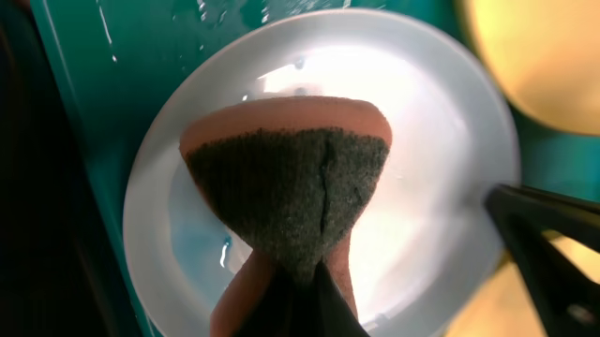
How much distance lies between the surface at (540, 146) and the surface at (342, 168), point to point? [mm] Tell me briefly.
Estimated: 163mm.
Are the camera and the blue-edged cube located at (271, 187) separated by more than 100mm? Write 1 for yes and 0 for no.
This image doesn't seem to have a blue-edged cube in it.
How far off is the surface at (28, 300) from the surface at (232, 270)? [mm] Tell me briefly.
About 89mm.
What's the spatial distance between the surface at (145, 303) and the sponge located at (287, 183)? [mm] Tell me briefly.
Approximately 100mm.
